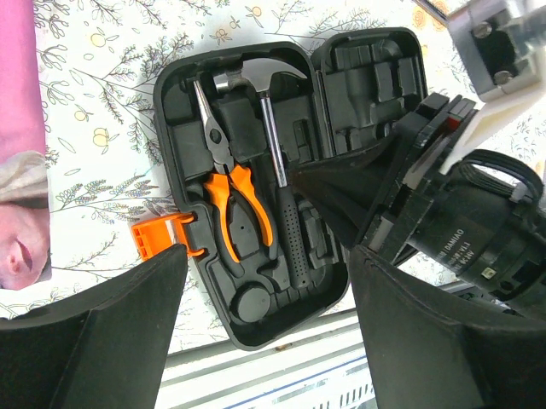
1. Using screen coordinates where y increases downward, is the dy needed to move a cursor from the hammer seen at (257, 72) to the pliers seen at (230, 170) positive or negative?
positive
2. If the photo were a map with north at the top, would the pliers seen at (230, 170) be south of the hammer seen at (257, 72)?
yes
